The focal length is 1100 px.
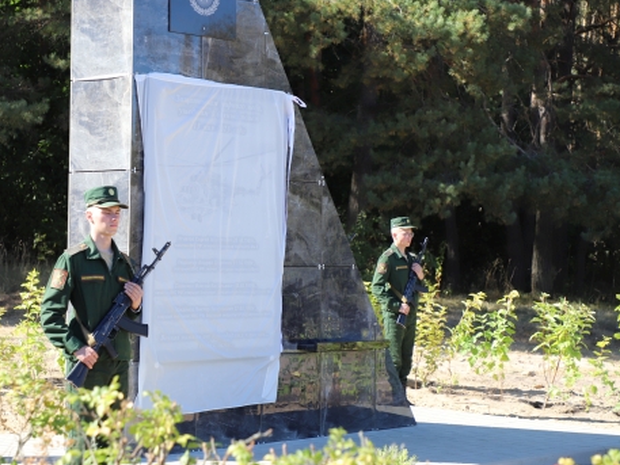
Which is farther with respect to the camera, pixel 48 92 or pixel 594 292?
pixel 594 292

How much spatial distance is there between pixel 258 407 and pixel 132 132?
81.9 inches

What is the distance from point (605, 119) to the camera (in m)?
21.5

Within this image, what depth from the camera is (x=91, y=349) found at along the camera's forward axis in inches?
222

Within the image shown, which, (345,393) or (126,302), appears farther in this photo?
(345,393)

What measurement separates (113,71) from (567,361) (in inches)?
225

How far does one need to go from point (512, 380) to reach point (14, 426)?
6547 mm

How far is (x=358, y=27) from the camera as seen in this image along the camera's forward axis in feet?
69.1

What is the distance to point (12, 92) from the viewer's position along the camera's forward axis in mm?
17573

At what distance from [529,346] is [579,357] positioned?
6343 mm

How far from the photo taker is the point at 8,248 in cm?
2224

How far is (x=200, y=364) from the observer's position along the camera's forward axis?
23.0ft

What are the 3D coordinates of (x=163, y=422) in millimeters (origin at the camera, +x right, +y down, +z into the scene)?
(-462, 599, 3481)

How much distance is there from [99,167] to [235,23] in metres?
1.44

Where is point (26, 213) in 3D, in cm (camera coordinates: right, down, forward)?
(-576, -38, 2221)

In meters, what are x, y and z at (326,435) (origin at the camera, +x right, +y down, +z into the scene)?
(0.11, 1.43, 7.78)

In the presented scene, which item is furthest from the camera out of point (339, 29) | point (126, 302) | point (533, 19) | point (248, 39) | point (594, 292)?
point (594, 292)

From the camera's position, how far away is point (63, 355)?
249 inches

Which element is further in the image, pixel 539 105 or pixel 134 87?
pixel 539 105

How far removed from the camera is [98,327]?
5735 millimetres

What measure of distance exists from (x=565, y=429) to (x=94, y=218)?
4.46 metres

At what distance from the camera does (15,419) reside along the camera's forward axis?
27.1 feet

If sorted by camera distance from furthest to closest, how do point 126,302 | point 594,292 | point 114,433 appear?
point 594,292
point 126,302
point 114,433
